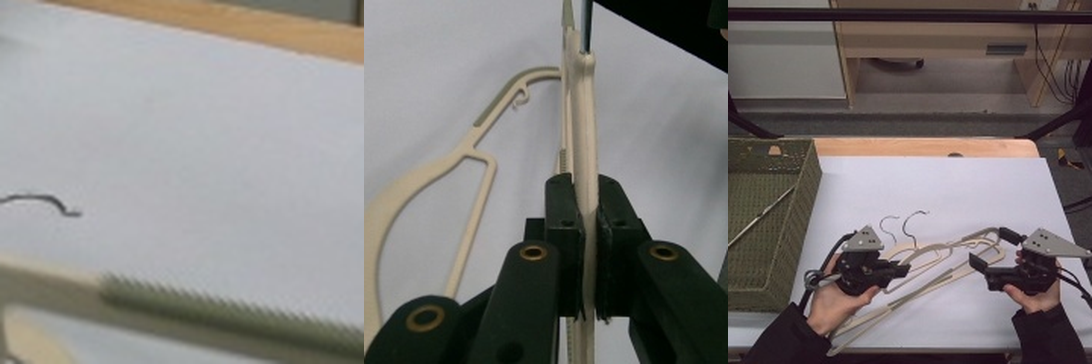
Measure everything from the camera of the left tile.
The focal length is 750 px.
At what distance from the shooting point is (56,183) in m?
0.380

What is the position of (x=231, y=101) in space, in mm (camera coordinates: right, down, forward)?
(27, -46, 444)

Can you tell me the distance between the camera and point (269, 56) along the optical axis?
48.9 centimetres

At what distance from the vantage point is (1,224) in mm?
354

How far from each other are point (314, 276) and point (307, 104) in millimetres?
145

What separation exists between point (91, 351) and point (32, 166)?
14.1cm

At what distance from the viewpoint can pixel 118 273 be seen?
1.052 ft

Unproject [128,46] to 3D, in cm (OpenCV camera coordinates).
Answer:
(-3.8, -9.2, 51.5)

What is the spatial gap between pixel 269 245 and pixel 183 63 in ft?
0.616

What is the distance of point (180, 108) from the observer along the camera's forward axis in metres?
0.440

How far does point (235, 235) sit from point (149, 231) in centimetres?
3.8

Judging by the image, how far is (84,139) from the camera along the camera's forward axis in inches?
16.35

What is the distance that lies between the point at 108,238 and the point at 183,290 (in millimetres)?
51

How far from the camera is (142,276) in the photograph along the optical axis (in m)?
0.319

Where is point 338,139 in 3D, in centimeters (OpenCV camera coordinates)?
(7.8, -2.2, 40.3)

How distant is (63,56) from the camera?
0.507 metres

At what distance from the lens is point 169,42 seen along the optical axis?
515 millimetres
